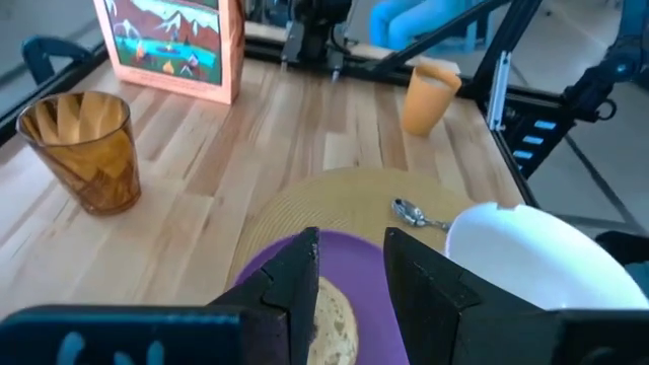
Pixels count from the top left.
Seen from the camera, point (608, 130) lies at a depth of 264.0 centimetres.
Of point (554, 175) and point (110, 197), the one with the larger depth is point (554, 175).
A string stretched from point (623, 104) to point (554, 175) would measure 178.4 centimetres.
